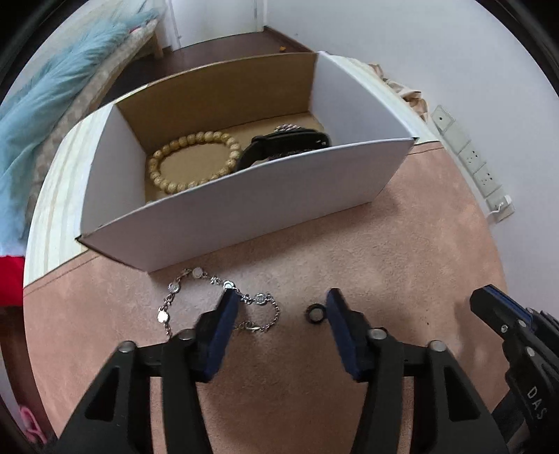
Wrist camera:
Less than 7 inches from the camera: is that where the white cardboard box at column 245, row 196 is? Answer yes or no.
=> Yes
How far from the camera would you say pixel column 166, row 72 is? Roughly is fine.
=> 42 inches
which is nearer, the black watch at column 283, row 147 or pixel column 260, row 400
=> Pixel column 260, row 400
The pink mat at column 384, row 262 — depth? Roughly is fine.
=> 5 inches
